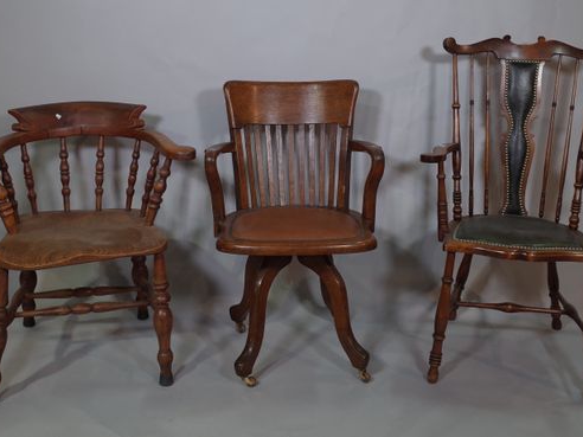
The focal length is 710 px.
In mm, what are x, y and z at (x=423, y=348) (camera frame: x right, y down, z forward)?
(513, 506, 2732)

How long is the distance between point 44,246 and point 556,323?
6.53 feet

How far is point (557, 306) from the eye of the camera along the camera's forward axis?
9.27 ft

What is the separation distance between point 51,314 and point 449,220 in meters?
1.58

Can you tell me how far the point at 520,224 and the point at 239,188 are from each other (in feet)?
3.37

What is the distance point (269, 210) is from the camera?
2.59 m

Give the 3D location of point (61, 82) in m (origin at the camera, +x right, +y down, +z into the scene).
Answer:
(-0.93, -0.55, 2.87)

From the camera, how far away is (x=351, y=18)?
282 centimetres

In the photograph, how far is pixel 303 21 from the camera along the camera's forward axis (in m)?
2.83

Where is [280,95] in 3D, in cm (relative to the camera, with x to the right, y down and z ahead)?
(-4, -46, 267)

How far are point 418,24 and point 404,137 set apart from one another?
459 mm

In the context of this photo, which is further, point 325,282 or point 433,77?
point 433,77

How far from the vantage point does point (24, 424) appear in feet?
7.20

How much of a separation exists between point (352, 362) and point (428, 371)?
0.28m

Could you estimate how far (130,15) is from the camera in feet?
9.20

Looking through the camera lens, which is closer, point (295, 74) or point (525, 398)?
point (525, 398)

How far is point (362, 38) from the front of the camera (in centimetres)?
284

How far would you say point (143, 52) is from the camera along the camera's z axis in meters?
2.85

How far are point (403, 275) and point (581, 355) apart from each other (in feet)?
2.59

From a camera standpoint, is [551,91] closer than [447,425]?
No

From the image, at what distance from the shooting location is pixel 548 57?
104 inches
